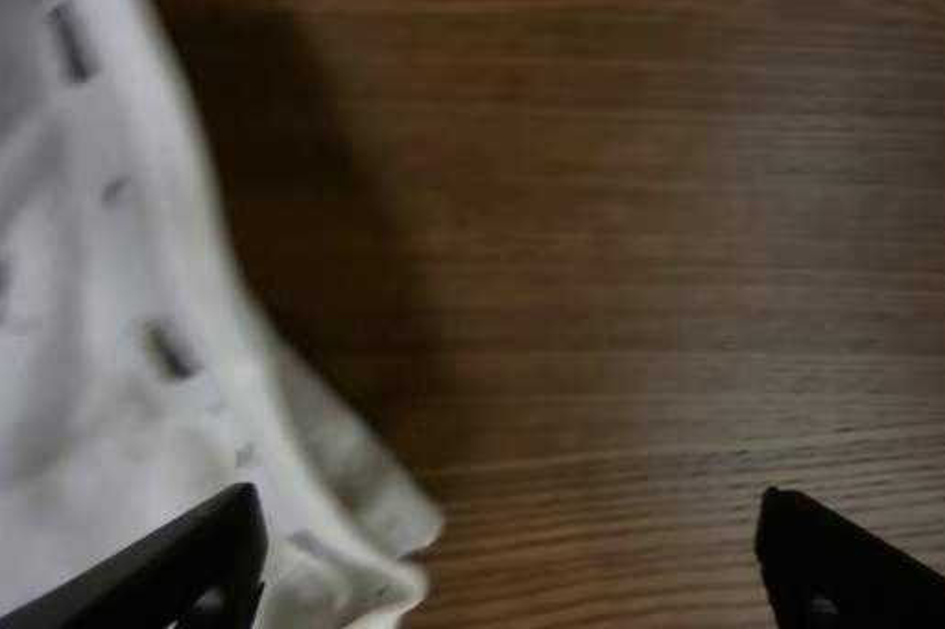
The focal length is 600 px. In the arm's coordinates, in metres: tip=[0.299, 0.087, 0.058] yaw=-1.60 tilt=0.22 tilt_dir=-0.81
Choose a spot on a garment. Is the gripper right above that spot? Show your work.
Garment: pixel (130, 397)
Going straight down, the gripper lands at: (484, 355)
Error right in the image ≈ -0.086 m
Error up in the image ≈ -0.004 m
Image right, in the arm's axes = (cos(yaw), sin(yaw)) = (cos(-1.60), sin(-1.60)) = (-0.029, -1.000)
Image up, in the arm's axes = (-sin(yaw), cos(yaw)) = (1.000, -0.029)
Move = error right × image right + error up × image up = -0.086 × (-0.029, -1.000) + (-0.004) × (1.000, -0.029) = (-0.002, 0.086) m
Target = tip + move = (0.299, 0.087) + (-0.002, 0.086) = (0.297, 0.173) m
Length of the move = √((-0.002)² + 0.086²) = 0.086 m
Lined up (within 0.02 m)? 0.086 ≥ 0.02, so no
